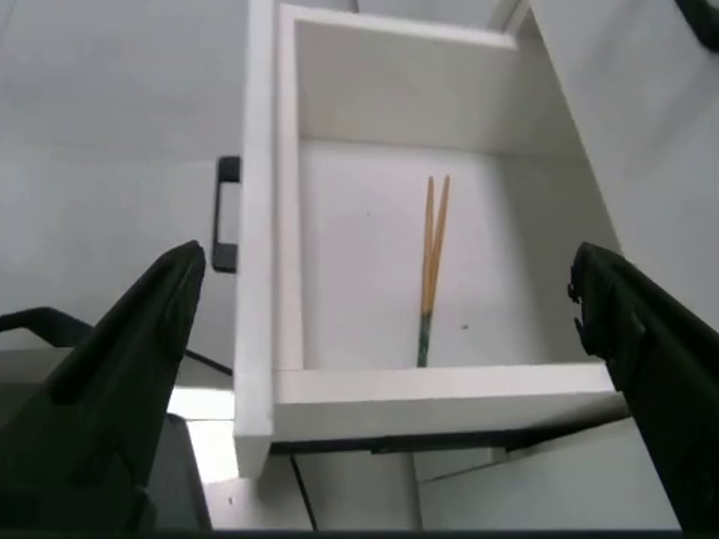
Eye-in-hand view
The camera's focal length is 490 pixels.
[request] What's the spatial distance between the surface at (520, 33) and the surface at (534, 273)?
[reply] 22.7 centimetres.
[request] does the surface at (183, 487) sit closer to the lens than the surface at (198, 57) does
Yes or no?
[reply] Yes.
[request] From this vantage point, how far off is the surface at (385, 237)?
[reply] 47.7 centimetres.
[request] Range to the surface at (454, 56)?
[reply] 43.9 centimetres.
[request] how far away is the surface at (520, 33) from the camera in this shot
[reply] 44.8 centimetres.
